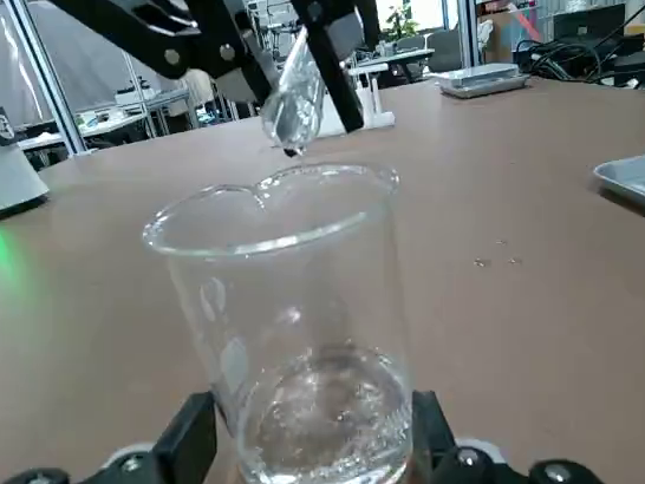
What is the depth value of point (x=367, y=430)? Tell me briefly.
Roughly 14.7cm.
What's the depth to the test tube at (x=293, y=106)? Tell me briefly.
I'd estimate 24.3cm.
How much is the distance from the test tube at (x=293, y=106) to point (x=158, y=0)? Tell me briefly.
Approximately 7.9cm.
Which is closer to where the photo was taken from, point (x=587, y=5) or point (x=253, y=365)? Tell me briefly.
Going with point (x=253, y=365).
